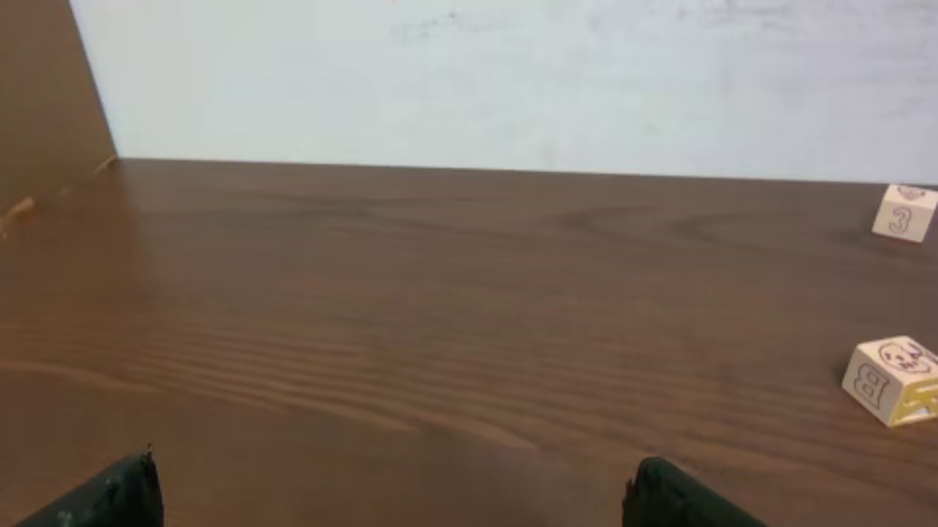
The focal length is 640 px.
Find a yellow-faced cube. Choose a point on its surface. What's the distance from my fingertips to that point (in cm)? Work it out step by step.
Where the fingertips would meet: pixel (387, 491), depth ≈ 9.5 cm
Yellow-faced cube: pixel (899, 379), depth ≈ 29.7 cm
Forward = object depth − fingertip depth = 29.7 − 9.5 = 20.2 cm
Right of the fingertips ≈ 24.1 cm
Down from the fingertips ≈ 2.0 cm
Total distance = √(forward² + right² + down²) = √(20.2² + 24.1² + 2.0²) = 31.5 cm
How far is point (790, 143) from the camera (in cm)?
53.1
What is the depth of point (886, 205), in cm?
44.7
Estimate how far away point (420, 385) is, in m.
0.364
